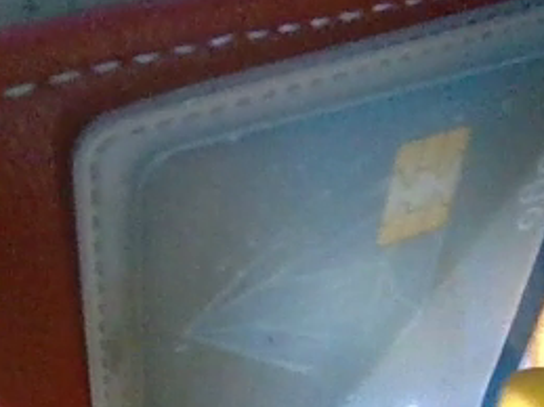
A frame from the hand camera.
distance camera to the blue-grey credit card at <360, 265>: 3.0 in
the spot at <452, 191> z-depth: 3.1 in
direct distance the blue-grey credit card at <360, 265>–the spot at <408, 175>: 0.4 in
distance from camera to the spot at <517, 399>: 3.6 in
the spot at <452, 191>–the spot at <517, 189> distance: 0.4 in
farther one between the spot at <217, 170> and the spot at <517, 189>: the spot at <517, 189>
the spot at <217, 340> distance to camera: 2.8 in
